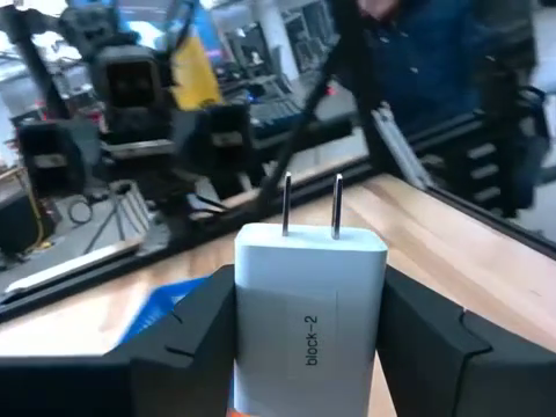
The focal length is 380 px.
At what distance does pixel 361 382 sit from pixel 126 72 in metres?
0.311

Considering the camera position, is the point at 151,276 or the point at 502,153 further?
the point at 502,153

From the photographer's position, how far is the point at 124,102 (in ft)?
1.054

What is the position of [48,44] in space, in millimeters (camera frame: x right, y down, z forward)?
(-566, -403, 908)

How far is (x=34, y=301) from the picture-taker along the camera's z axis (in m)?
0.607

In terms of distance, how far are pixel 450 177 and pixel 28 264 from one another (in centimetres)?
405.3

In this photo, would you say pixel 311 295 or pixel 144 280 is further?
pixel 144 280

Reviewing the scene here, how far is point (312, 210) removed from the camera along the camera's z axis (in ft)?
1.984

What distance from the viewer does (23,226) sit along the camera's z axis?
389.7 cm

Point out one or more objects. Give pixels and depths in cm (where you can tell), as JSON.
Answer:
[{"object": "prongs", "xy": [337, 209]}, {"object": "white plug block", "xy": [311, 313], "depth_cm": 8.4}]

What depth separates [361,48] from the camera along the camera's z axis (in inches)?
22.45

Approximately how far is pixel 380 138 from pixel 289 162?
155mm

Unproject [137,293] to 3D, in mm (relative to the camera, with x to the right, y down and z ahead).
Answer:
(-207, 125, 545)

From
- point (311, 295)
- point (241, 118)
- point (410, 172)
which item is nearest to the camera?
point (311, 295)

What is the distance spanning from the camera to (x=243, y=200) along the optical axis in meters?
0.692

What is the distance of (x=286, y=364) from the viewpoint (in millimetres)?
86

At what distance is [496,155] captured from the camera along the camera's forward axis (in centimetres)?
66.8

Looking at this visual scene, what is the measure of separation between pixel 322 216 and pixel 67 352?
39.0cm
